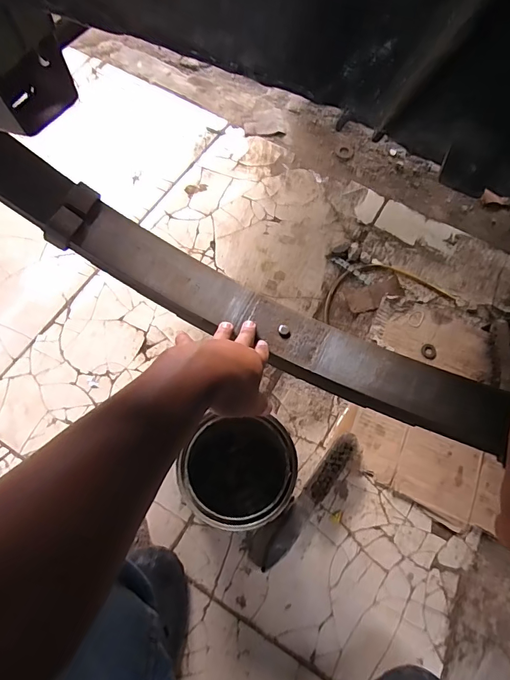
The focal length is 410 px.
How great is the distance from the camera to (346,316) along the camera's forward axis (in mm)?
769

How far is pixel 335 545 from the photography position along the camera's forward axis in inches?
24.28

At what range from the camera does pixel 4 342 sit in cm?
72.0

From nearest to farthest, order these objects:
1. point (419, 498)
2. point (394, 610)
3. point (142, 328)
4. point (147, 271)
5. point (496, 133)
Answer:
point (496, 133)
point (147, 271)
point (394, 610)
point (419, 498)
point (142, 328)

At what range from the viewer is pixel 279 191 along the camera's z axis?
0.874m

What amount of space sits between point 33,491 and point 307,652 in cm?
52.3

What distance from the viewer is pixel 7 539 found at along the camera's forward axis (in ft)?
0.652

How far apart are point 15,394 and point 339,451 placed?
0.544m

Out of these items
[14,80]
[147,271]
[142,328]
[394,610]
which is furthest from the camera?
[142,328]

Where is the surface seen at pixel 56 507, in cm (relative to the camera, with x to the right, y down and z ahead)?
(-10.5, 8.8, 21.5)

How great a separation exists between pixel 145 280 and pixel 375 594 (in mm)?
547

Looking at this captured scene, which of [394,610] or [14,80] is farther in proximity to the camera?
[394,610]

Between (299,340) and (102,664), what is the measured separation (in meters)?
0.333

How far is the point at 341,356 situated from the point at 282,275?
36.3cm

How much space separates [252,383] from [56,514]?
17.6 cm

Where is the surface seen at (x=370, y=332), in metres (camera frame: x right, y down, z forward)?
(0.211, -0.014, 0.748)

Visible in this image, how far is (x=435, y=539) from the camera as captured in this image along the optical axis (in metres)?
0.636

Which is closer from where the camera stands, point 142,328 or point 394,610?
point 394,610

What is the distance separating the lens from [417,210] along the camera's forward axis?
2.829 feet

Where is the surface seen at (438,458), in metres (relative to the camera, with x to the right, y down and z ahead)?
(0.305, 0.197, 0.680)

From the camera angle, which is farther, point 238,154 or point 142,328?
point 238,154

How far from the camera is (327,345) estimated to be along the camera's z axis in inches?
18.64

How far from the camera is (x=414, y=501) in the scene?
649mm
